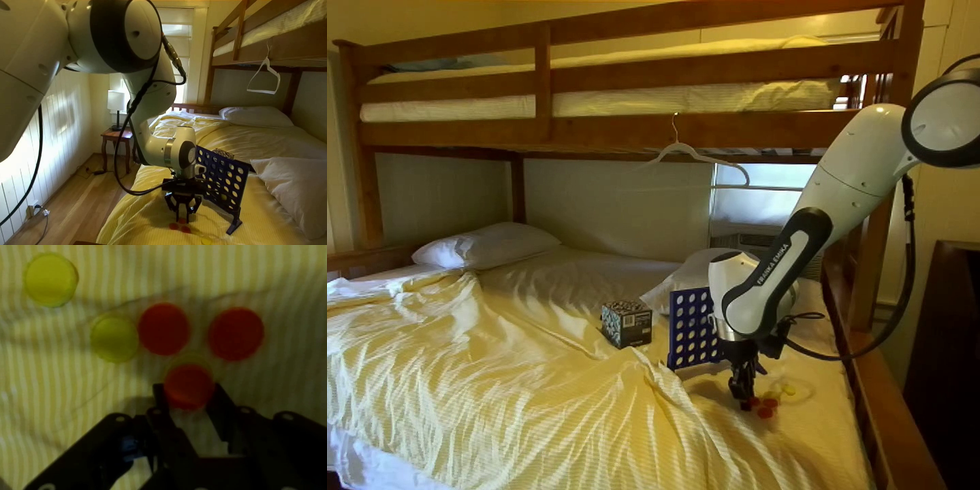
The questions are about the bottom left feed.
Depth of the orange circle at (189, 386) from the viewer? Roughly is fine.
6 in
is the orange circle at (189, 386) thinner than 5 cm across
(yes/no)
yes
